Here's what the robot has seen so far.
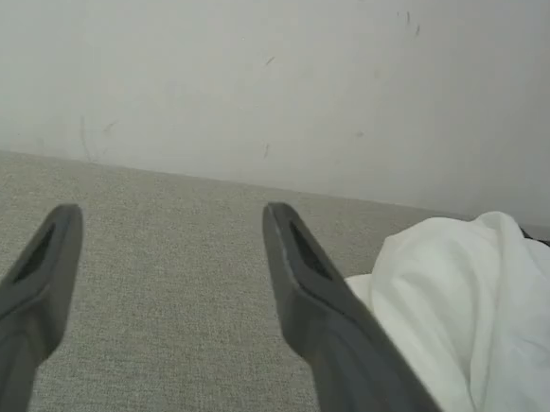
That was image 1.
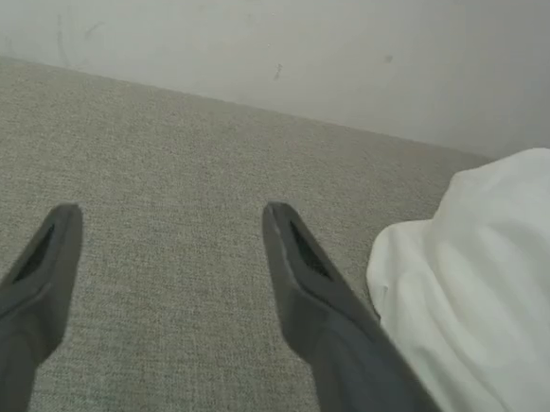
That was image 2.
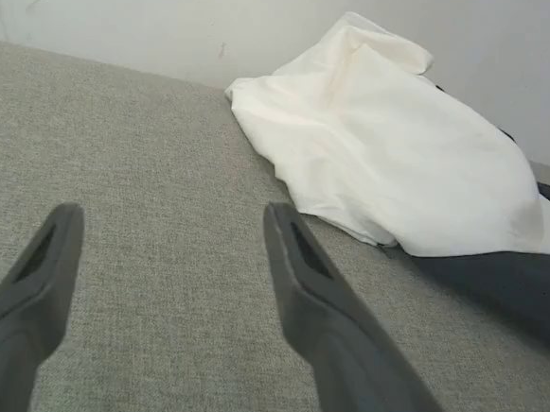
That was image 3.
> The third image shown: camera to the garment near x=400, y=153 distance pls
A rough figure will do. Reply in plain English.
The camera is 0.33 m from the garment near x=400, y=153.
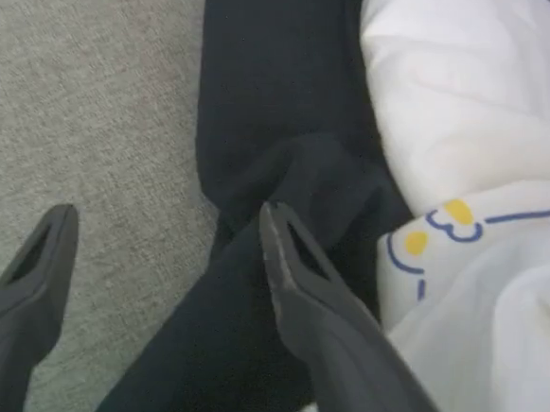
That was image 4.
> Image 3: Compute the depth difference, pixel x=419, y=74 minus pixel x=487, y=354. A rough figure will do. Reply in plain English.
Pixel x=419, y=74 is 0.14 m farther back.
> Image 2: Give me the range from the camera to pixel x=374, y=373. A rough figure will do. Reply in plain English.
About 0.07 m.
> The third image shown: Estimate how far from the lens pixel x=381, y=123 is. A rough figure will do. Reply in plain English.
It's about 0.35 m away.
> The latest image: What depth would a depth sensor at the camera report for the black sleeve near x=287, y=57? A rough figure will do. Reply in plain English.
About 0.16 m from the camera.
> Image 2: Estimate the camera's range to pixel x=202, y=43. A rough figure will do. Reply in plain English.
0.52 m, roughly.
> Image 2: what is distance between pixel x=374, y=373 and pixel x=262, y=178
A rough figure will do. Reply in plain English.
roughly 0.25 m
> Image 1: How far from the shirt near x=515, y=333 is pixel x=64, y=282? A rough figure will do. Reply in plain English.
Looks like 0.25 m.
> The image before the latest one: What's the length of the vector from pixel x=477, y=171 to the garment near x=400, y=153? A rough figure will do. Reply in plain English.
Close to 0.05 m.
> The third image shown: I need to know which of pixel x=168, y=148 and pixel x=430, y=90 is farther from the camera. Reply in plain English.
pixel x=430, y=90
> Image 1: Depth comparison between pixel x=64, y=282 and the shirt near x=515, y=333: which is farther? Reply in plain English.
The shirt near x=515, y=333 is farther.
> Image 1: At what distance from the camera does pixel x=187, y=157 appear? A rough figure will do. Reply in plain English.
0.66 m.
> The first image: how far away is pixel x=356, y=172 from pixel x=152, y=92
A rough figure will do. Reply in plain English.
Straight line: 0.32 m.
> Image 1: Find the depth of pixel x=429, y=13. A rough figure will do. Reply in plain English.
Pixel x=429, y=13 sits about 0.60 m away.
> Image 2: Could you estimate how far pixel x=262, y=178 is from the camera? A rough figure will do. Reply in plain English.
0.31 m.
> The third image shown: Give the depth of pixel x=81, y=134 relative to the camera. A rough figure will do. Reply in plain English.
0.28 m from the camera.
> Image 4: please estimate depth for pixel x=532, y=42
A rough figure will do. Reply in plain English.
Looks like 0.18 m.
